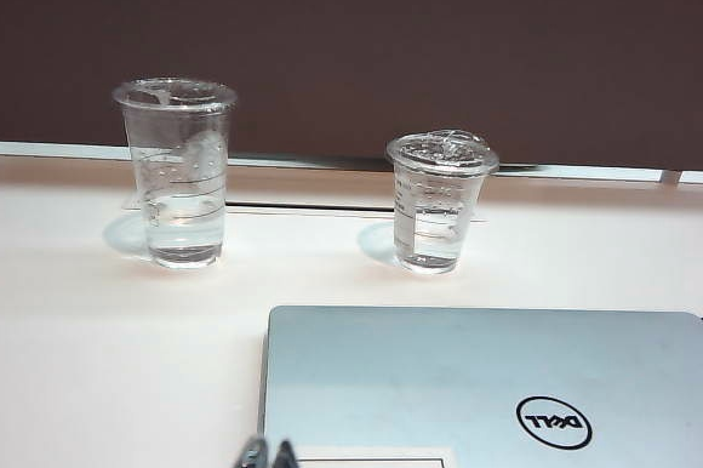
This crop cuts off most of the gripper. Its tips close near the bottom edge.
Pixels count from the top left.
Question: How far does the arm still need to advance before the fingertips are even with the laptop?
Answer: ~16.9 centimetres

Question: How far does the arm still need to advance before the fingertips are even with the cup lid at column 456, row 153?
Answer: ~38.3 centimetres

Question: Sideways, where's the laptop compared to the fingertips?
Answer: 14.8 centimetres to the right

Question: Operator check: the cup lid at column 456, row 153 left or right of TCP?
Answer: right

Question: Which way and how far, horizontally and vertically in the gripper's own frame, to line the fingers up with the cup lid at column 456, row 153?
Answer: 11.7 centimetres to the right, then 8.4 centimetres down

